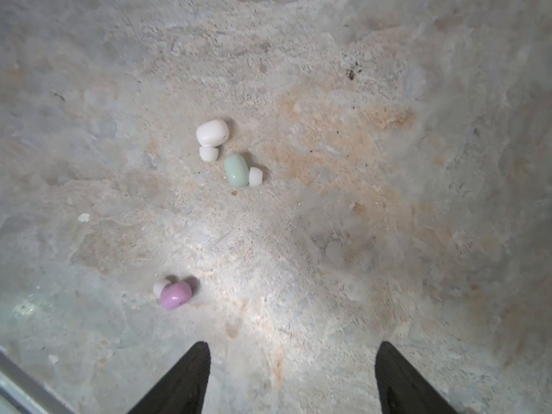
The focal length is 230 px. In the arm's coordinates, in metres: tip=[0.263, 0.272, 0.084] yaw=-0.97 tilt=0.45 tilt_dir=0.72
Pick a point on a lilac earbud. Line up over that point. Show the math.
Lilac earbud: pixel (174, 294)
Going straight down, the gripper lands at: (296, 293)
Offset right in the image: about -0.084 m
Offset up in the image: about 0.002 m
Image right, in the arm's axes = (cos(yaw), sin(yaw)) = (cos(-0.97), sin(-0.97)) = (0.565, -0.825)
Image up, in the arm's axes = (-sin(yaw), cos(yaw)) = (0.825, 0.565)
Move = offset right * image right + offset up * image up = -0.084 * (0.565, -0.825) + 0.002 * (0.825, 0.565) = (-0.046, 0.070) m
Target = tip + move = (0.263, 0.272) + (-0.046, 0.070) = (0.217, 0.342) m
Distance to move = sqrt((-0.046)^2 + 0.070^2) = 0.084 m
Lined up before the move (within 0.02 m)? 0.084 >= 0.02, so no
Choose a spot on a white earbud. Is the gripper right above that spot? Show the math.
White earbud: pixel (212, 133)
Going straight down, the gripper lands at: (296, 293)
Offset right in the image: about -0.056 m
Offset up in the image: about 0.103 m
Image right, in the arm's axes = (cos(yaw), sin(yaw)) = (cos(-0.97), sin(-0.97)) = (0.565, -0.825)
Image up, in the arm's axes = (-sin(yaw), cos(yaw)) = (0.825, 0.565)
Move = offset right * image right + offset up * image up = -0.056 * (0.565, -0.825) + 0.103 * (0.825, 0.565) = (0.053, 0.104) m
Target = tip + move = (0.263, 0.272) + (0.053, 0.104) = (0.316, 0.376) m
Distance to move = sqrt(0.053^2 + 0.104^2) = 0.117 m
Lined up (within 0.02 m)? 0.117 >= 0.02, so no
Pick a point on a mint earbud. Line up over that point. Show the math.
Mint earbud: pixel (236, 171)
Going straight down, the gripper lands at: (296, 293)
Offset right in the image: about -0.039 m
Offset up in the image: about 0.079 m
Image right, in the arm's axes = (cos(yaw), sin(yaw)) = (cos(-0.97), sin(-0.97)) = (0.565, -0.825)
Image up, in the arm's axes = (-sin(yaw), cos(yaw)) = (0.825, 0.565)
Move = offset right * image right + offset up * image up = -0.039 * (0.565, -0.825) + 0.079 * (0.825, 0.565) = (0.043, 0.077) m
Target = tip + move = (0.263, 0.272) + (0.043, 0.077) = (0.306, 0.349) m
Distance to move = sqrt(0.043^2 + 0.077^2) = 0.088 m
Lined up before the move (within 0.02 m)? 0.088 >= 0.02, so no
